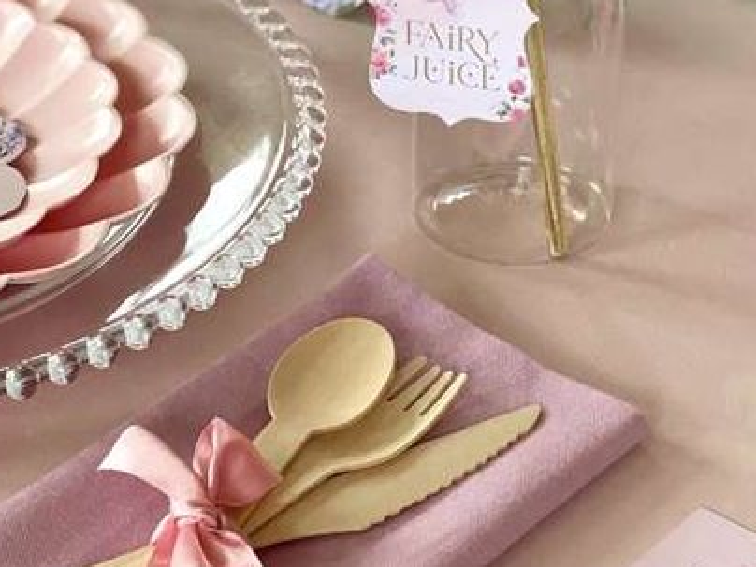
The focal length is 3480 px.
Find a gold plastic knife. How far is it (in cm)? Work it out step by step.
Pixel: (395, 479)
Opposite edges: (257, 543), (537, 416)
Size in the image = sqrt((537 - 257)**2 + (543 - 416)**2) = 307 px
Actual size ~ 8.5 cm
Distance = focal length * actual size / size in the image = 3480 * 8.5 / 307 = 96.4 cm
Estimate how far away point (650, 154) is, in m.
1.118
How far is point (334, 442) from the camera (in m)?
0.970
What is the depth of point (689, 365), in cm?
101.9
